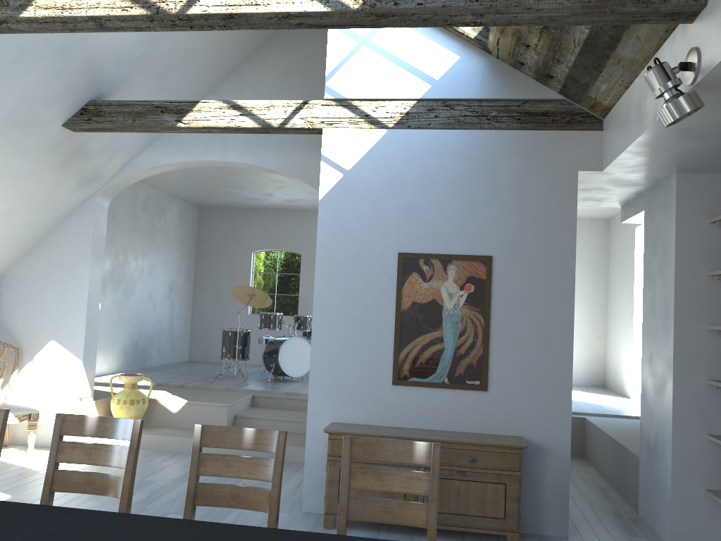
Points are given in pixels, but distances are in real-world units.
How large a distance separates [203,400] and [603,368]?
22.9 feet

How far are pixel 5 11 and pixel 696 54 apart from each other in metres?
3.58

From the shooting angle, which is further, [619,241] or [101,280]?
[619,241]

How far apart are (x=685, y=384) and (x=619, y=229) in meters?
6.09

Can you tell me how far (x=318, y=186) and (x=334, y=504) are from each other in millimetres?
3182

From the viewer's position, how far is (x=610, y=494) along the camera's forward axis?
5.90m

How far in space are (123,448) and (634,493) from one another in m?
4.40

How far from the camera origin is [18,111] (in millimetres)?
5010

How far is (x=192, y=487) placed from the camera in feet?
9.88

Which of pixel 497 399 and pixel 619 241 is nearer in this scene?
pixel 497 399

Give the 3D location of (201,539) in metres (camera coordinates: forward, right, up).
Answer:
(2.27, -0.58, -0.98)

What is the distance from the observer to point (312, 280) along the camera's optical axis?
11637 millimetres

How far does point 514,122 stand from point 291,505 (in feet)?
11.7

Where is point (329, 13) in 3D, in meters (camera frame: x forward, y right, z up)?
(3.17, -0.16, 1.30)

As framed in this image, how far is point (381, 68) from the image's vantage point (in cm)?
511

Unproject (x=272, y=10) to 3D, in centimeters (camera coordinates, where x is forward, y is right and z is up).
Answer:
(319, -45, 132)

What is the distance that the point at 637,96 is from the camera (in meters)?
3.96

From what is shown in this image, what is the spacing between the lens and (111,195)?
22.8 feet

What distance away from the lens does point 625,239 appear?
986 centimetres

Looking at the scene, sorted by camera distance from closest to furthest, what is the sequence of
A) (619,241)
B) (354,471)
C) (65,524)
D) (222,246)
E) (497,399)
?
(65,524) → (354,471) → (497,399) → (619,241) → (222,246)

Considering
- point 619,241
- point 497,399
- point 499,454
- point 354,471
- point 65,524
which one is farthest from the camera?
point 619,241

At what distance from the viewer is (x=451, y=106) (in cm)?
502

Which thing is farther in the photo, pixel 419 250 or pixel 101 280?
pixel 101 280
